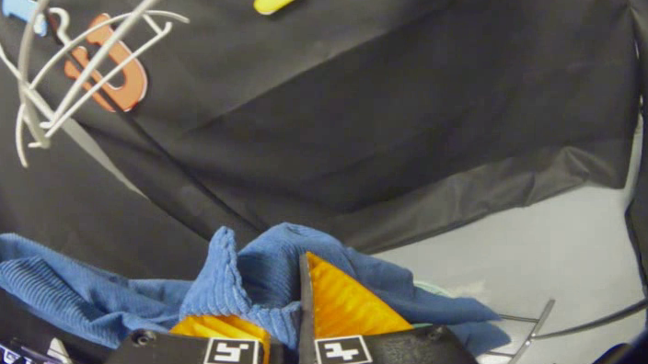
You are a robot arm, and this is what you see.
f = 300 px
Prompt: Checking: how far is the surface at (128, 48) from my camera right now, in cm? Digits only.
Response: 54.2

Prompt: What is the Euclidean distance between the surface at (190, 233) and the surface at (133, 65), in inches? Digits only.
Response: 30.9

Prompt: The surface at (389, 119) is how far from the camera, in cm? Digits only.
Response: 76.7

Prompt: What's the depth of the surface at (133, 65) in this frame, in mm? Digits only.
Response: 590

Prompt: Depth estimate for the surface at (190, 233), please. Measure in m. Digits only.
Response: 1.110

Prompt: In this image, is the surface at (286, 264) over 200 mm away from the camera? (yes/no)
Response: No.

